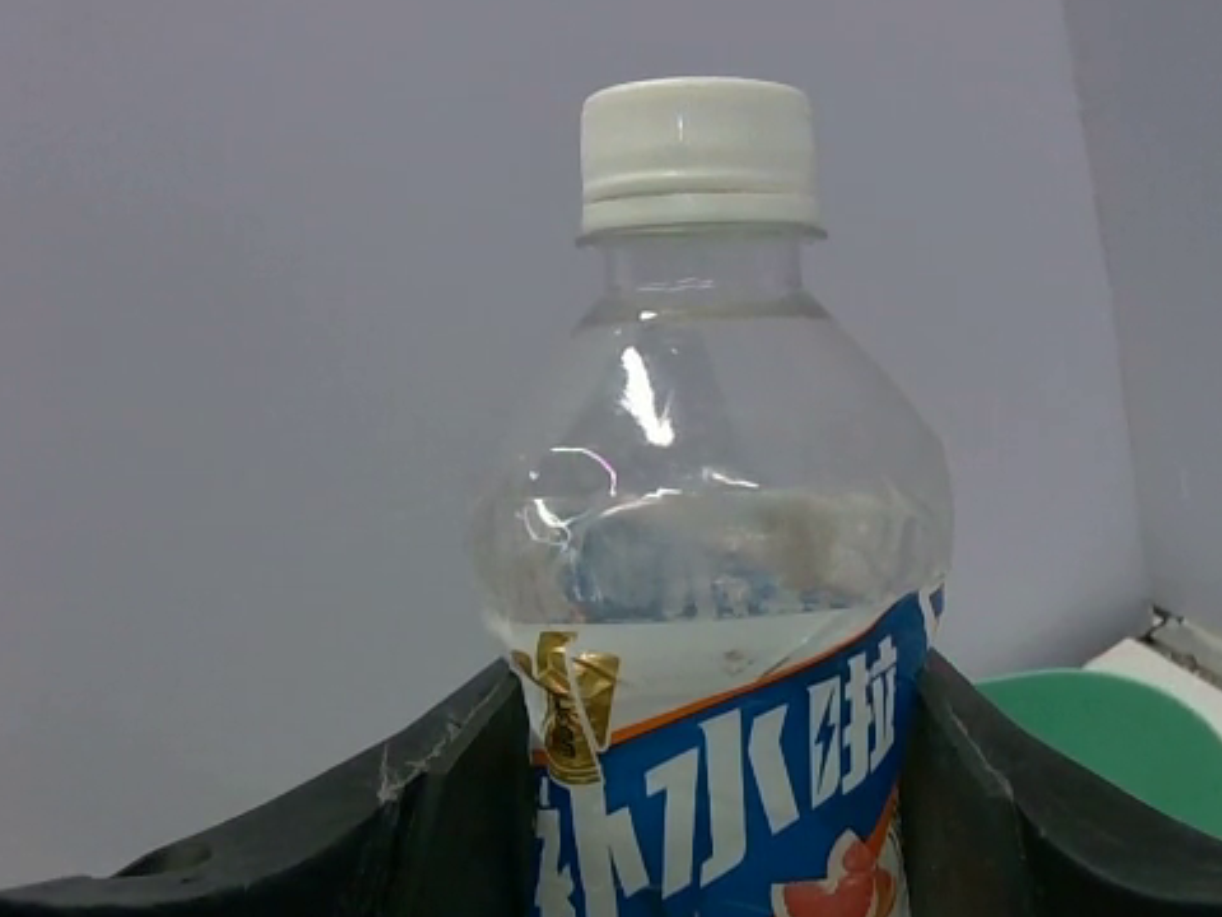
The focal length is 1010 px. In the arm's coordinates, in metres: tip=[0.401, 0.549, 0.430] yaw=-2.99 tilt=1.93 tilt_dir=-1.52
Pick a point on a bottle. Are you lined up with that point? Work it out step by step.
Bottle: at (711, 543)
Spot straight below the gripper: (723, 667)
Gap right in the picture ≈ 0.009 m
Gap up in the picture ≈ -0.026 m (measured parallel to the ground, though from here the point appears above the landing spot)
Picture right, in the arm's axes = (cos(yaw), sin(yaw)) = (cos(-2.99), sin(-2.99)) = (-0.989, -0.151)
Picture up, in the arm's axes = (-sin(yaw), cos(yaw)) = (0.151, -0.989)
Move = gap right × picture right + gap up × picture up = 0.009 × (-0.989, -0.151) + (-0.026) × (0.151, -0.989) = (-0.013, 0.024) m
New position = tip + move = (0.401, 0.549) + (-0.013, 0.024) = (0.388, 0.573) m
Distance to move = √((-0.013)² + 0.024²) = 0.027 m
Lined up (within 0.02 m)? 0.027 ≥ 0.02, so no
